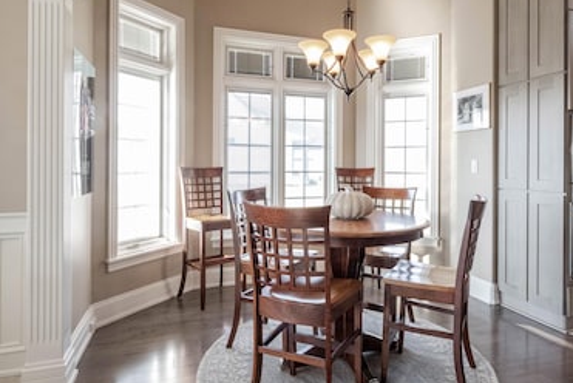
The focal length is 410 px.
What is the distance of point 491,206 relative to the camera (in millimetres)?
3666

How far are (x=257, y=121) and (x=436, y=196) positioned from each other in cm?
215

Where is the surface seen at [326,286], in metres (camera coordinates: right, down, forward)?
(0.19, 0.43, 1.87)

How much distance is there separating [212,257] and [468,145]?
2768mm

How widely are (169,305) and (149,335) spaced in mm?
651

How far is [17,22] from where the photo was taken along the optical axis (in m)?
2.53

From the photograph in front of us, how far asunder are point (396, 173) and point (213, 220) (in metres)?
2.17

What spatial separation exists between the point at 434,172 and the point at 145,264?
3.04 meters

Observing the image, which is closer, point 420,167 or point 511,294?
point 511,294

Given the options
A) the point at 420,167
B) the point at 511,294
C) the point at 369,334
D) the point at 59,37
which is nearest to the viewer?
the point at 59,37

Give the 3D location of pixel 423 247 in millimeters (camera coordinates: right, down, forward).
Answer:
(1527, 607, 4393)

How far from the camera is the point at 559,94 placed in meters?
2.94

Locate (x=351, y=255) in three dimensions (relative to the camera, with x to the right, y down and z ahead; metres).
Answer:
(0.42, 0.39, 2.55)

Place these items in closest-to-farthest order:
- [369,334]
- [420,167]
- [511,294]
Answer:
[369,334]
[511,294]
[420,167]

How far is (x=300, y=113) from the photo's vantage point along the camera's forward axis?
4.67m

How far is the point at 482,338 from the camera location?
2.97m

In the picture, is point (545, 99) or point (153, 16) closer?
point (545, 99)

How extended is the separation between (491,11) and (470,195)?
1764mm

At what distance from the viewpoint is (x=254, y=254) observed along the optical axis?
6.83 feet

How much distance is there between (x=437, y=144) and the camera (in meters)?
4.29

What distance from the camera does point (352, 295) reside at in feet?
7.44

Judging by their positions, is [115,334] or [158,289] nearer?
[115,334]

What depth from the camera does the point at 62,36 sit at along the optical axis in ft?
7.79
